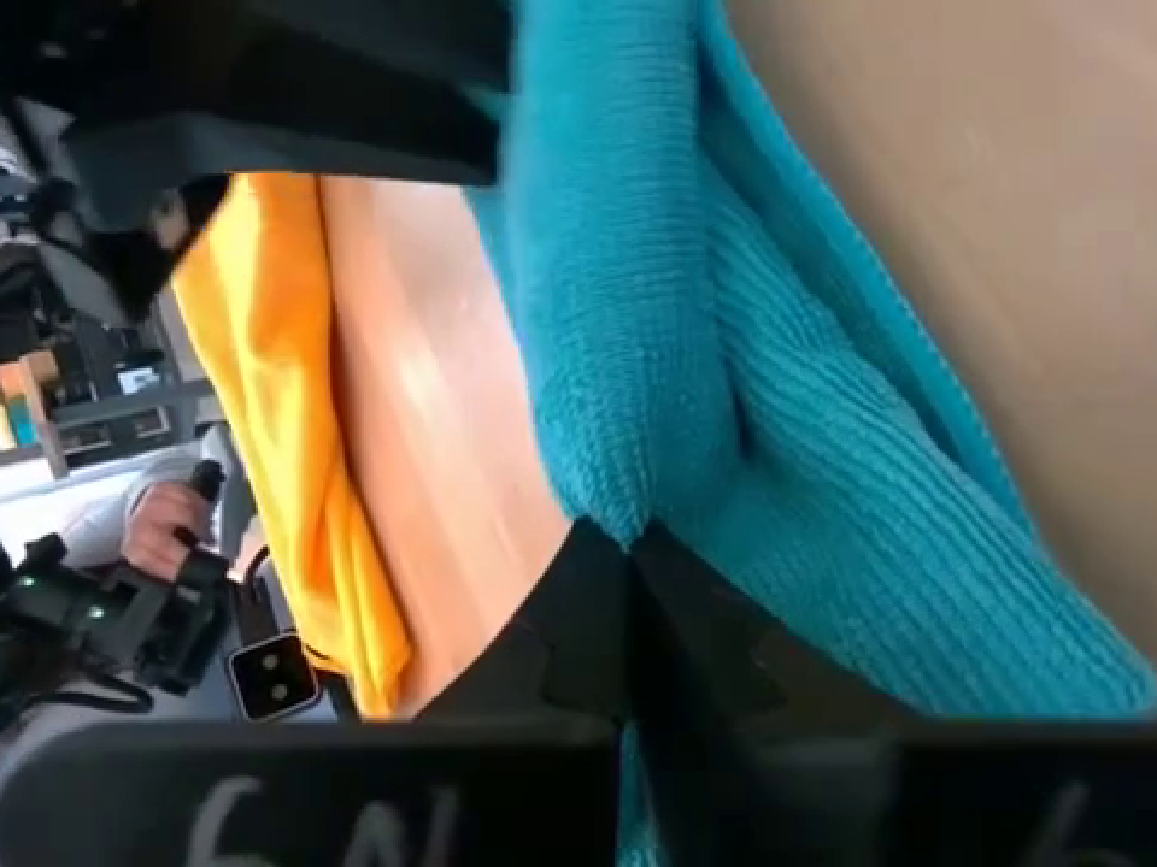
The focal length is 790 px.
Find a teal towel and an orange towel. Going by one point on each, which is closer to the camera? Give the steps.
Teal towel: pixel (758, 417), depth: about 10.7 cm
Orange towel: pixel (254, 278), depth: about 29.0 cm
Depths: 10.7 < 29.0
Answer: teal towel
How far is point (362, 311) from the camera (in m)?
0.28
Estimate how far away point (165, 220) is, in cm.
19.2
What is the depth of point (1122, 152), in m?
0.08
